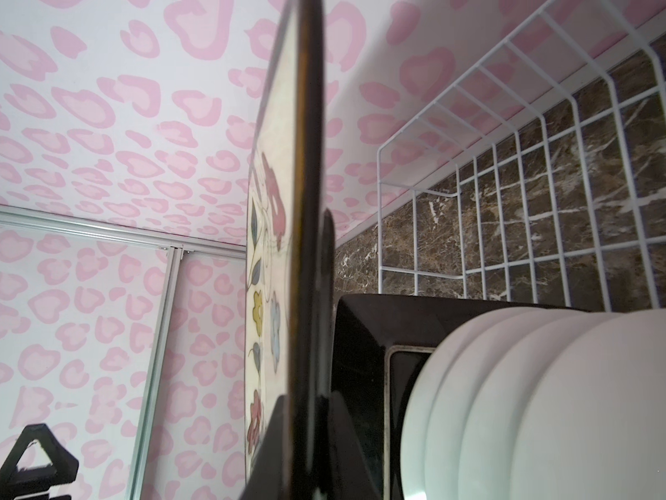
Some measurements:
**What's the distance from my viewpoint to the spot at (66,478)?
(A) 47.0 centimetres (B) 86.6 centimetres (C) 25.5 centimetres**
C

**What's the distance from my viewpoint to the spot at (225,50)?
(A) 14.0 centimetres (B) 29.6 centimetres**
B

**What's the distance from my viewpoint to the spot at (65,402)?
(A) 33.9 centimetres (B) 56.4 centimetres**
B

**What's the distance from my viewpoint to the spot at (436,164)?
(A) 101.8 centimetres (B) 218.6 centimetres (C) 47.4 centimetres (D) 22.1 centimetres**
C

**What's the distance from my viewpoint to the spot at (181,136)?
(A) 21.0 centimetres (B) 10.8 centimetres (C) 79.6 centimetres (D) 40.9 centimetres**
D

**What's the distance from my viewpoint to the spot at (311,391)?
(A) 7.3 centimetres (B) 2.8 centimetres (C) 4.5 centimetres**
A

